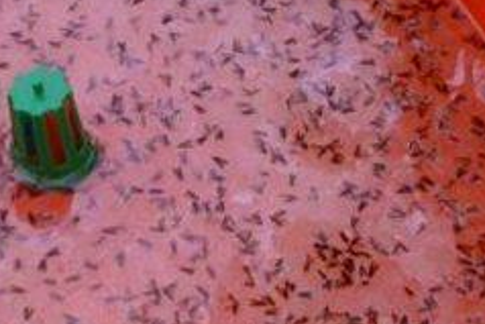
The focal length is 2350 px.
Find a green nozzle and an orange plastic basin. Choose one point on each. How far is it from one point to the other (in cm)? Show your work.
Green nozzle: pixel (47, 131), depth ≈ 89.9 cm
Orange plastic basin: pixel (90, 316), depth ≈ 89.9 cm
Difference in the image plane ≈ 7.3 cm
Depth difference = 89.9 - 89.9 = 0.0 cm
Distance = √(difference in the image plane² + depth difference²) = √(7.3² + 0.0²) = 7.3 cm
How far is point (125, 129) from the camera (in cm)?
94.8
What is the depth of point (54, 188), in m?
0.925
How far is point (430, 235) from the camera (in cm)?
91.5
